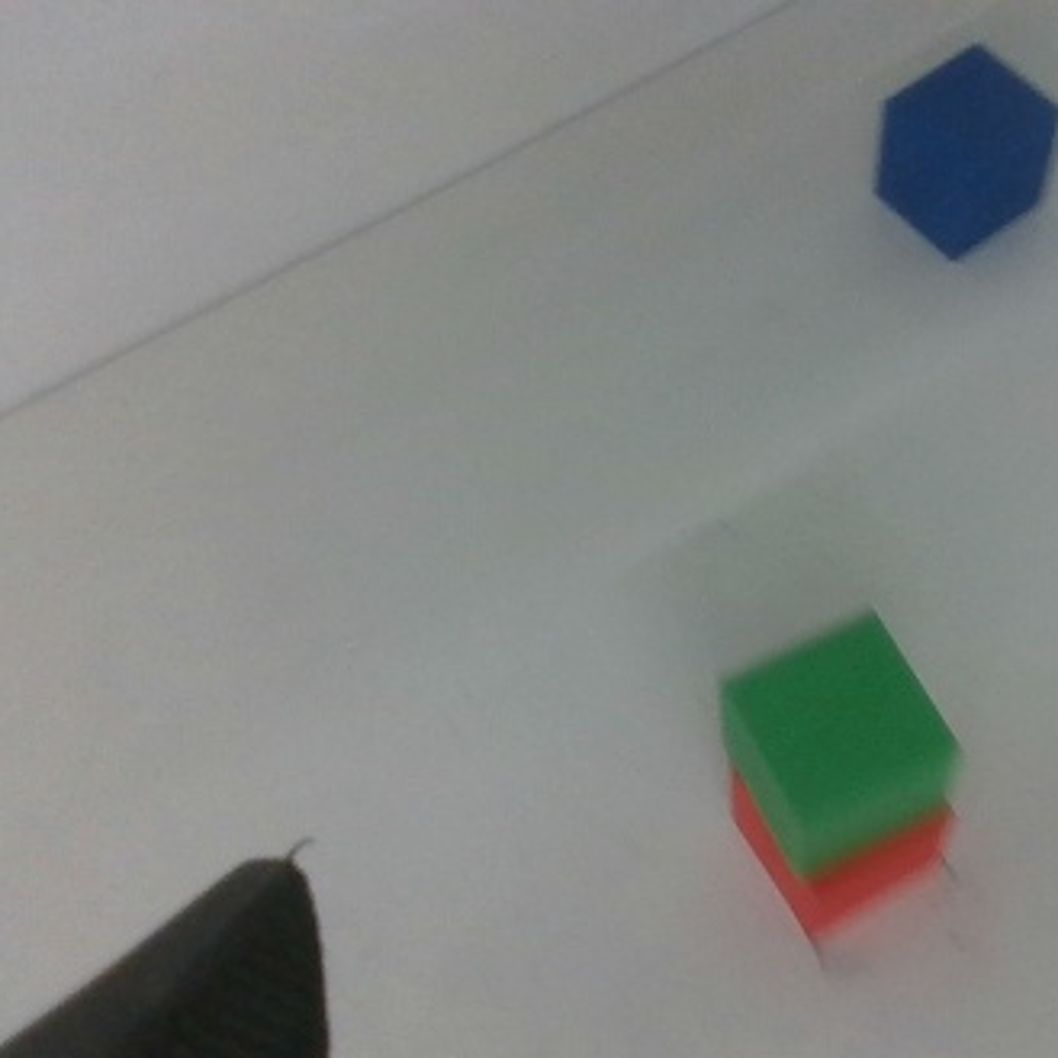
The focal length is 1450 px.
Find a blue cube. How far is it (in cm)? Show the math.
Pixel: (969, 149)
Edges: (901, 214), (1030, 85)
Span in pixels = sqrt((1030 - 901)^2 + (214 - 85)^2) = 182 px
Actual span ≈ 7.1 cm
Depth = focal length * actual span / span in pixels = 1450 * 7.1 / 182 = 56.6 cm
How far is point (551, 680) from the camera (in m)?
0.532
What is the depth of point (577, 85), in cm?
66.4
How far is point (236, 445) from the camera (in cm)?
59.0
